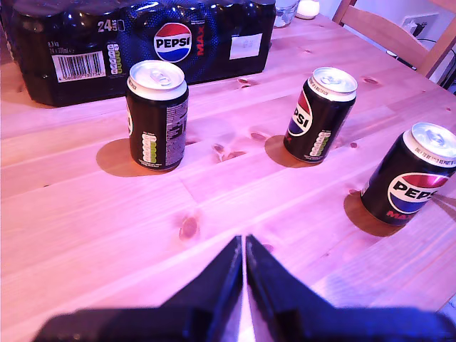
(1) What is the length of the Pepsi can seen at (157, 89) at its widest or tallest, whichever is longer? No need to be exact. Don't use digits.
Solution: twelve centimetres
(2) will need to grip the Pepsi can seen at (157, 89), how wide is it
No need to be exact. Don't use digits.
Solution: six centimetres
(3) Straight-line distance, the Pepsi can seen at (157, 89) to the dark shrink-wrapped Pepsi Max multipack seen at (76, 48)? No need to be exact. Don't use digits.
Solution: seventeen centimetres
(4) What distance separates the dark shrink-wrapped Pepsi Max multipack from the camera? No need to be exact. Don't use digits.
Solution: forty centimetres
